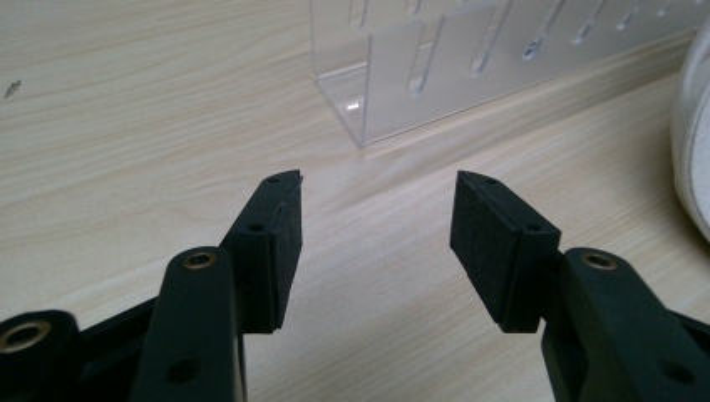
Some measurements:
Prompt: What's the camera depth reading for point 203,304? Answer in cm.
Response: About 6.1 centimetres

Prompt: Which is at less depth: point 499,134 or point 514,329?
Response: Point 514,329

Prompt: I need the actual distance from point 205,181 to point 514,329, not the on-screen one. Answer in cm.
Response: About 15.4 centimetres

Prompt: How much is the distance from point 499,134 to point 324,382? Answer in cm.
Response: About 16.1 centimetres

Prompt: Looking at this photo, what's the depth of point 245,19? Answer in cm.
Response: About 26.1 centimetres

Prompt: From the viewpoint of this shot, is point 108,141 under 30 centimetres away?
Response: Yes

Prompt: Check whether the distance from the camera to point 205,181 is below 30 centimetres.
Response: Yes

